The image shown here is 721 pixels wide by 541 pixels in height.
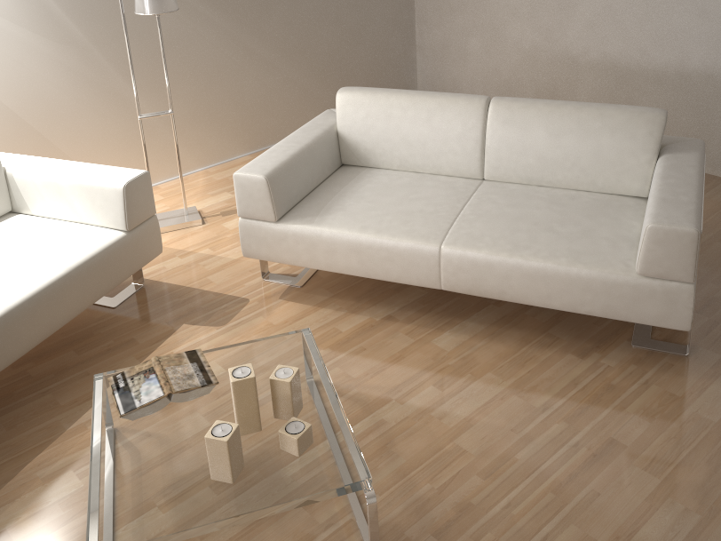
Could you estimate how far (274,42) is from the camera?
187 inches

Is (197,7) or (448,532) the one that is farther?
(197,7)

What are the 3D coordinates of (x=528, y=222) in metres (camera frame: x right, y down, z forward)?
(0.65, -0.18, 2.98)

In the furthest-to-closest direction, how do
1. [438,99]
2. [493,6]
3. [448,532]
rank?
[493,6] → [438,99] → [448,532]

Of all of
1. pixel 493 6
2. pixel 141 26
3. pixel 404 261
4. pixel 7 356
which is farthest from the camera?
pixel 493 6

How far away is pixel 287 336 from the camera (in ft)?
8.85

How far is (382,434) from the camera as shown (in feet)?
8.64

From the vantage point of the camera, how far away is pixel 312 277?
3531 millimetres

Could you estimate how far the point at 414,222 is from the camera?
305cm

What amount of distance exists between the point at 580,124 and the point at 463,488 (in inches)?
60.5

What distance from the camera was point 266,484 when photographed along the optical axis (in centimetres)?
213

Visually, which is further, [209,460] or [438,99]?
[438,99]

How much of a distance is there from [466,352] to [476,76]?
2832 mm

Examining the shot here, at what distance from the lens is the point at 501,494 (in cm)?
238

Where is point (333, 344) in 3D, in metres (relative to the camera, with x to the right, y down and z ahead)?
(-0.10, 0.28, 3.08)

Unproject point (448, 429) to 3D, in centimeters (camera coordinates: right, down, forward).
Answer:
(29, 50, 263)

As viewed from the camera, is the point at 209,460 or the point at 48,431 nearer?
the point at 209,460

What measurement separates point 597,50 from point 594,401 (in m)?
2.54

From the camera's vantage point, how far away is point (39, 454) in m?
2.66

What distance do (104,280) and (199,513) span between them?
1.32 meters

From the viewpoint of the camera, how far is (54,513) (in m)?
2.44

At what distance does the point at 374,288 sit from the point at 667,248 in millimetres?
1292

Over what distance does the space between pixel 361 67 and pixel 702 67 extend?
7.44 ft
